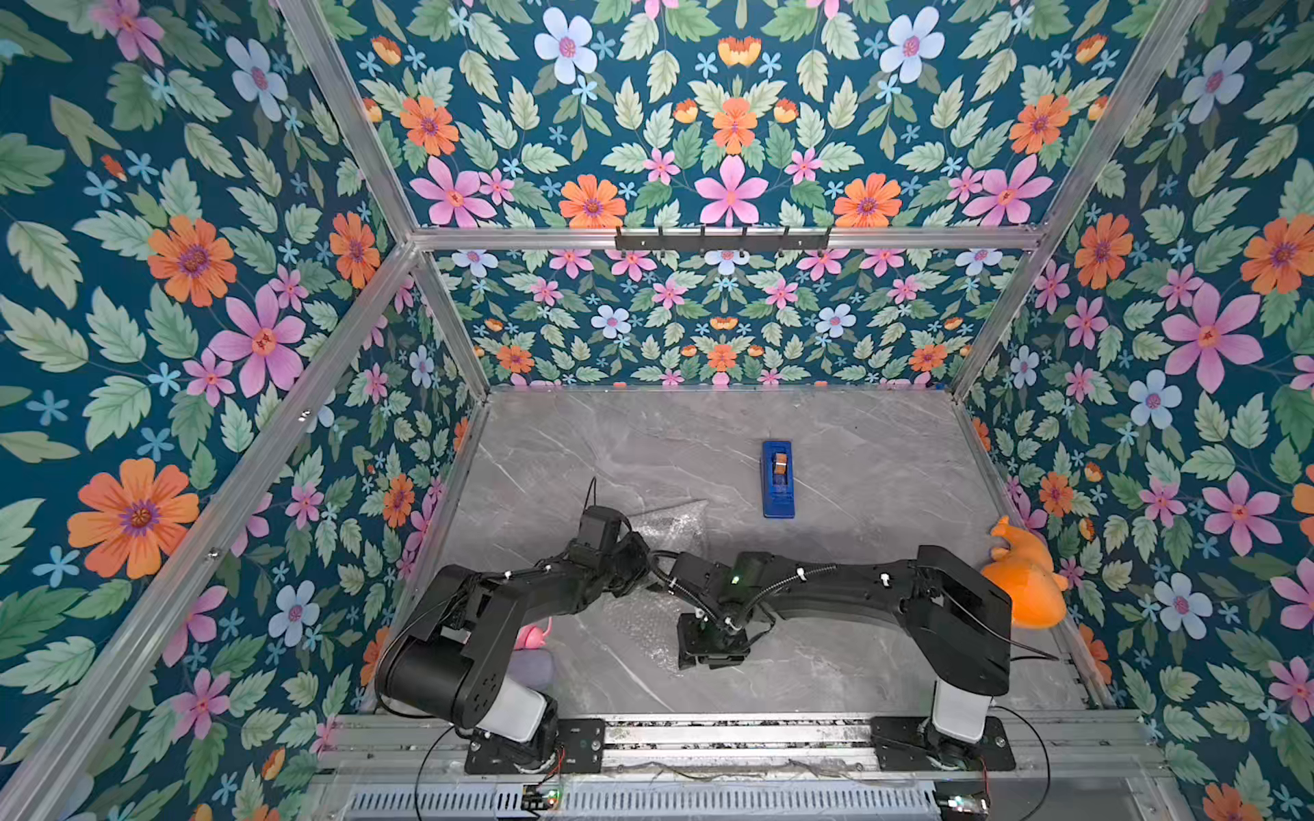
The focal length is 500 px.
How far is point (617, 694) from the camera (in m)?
0.810
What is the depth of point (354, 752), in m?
0.763
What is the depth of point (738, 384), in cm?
125.5
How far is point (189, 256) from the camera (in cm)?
56.2
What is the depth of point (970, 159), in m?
0.857
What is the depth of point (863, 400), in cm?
123.1
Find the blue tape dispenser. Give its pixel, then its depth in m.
(777, 455), 1.011 m
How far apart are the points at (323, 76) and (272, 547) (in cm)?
68.2
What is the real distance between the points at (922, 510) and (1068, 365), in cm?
37.3
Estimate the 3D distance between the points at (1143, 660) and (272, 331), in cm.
135.8
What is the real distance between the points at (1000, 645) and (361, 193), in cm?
110.6
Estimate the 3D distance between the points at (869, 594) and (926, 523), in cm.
57.2
